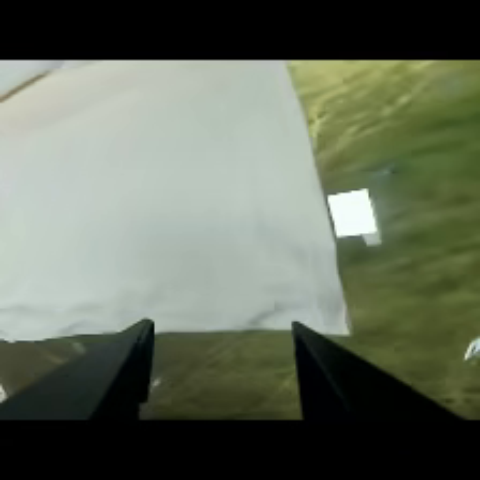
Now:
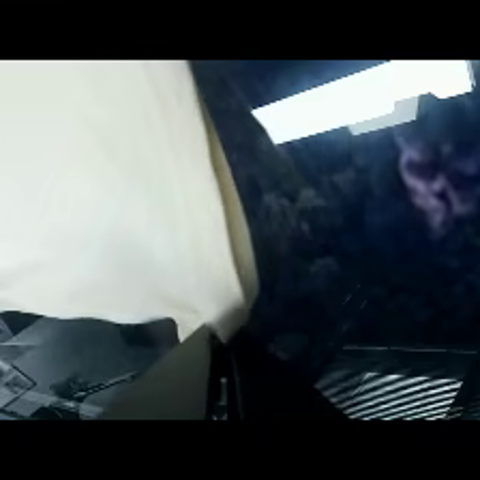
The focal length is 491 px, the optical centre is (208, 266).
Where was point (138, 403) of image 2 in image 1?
on the gripper
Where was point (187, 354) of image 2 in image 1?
on the gripper
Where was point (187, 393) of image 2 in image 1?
on the gripper
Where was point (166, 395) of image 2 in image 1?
on the gripper
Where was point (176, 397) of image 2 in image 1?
on the gripper
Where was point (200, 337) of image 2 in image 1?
on the gripper
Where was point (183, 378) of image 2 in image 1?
on the gripper
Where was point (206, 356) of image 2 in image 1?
on the gripper
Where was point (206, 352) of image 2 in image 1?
on the gripper
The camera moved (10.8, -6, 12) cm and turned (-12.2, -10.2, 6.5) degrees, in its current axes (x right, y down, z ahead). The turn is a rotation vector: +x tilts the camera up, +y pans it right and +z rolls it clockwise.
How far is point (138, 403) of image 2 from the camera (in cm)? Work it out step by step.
Same point in image 1: it moves with the camera, so can't triangulate
Depth: about 10.4 cm
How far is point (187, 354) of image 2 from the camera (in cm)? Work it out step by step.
Same point in image 1: it moves with the camera, so can't triangulate
Depth: about 13.2 cm
